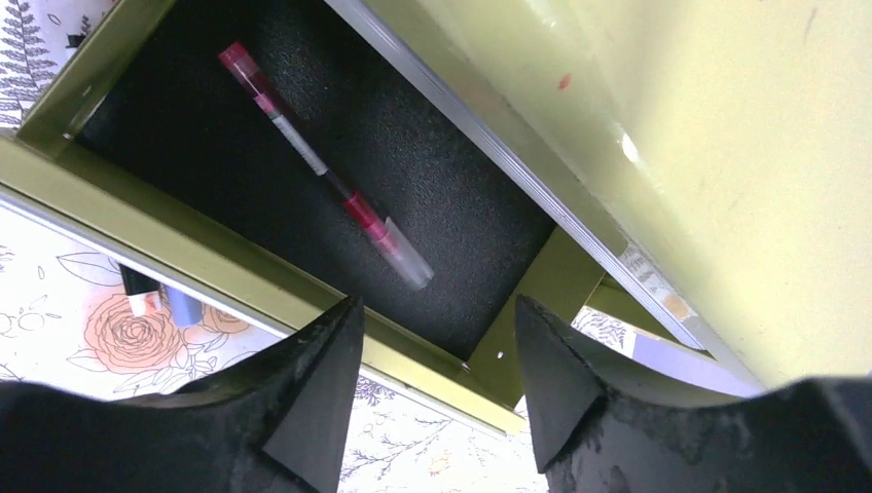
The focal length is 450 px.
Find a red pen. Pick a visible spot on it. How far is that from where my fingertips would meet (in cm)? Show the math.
Where the fingertips would meet: pixel (437, 306), depth ≈ 14.9 cm
Red pen: pixel (321, 169), depth ≈ 21.2 cm
Ahead = object depth - fingertip depth = 21.2 - 14.9 = 6.3 cm
Right of the fingertips ≈ -5.6 cm
Down from the fingertips ≈ -5.7 cm
Total distance = sqrt(ahead^2 + right^2 + down^2) = sqrt(6.3^2 + (-5.6)^2 + (-5.7)^2) = 10.2 cm
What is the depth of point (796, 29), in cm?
8.6
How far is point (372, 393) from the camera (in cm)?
27.8
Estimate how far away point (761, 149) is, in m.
0.095
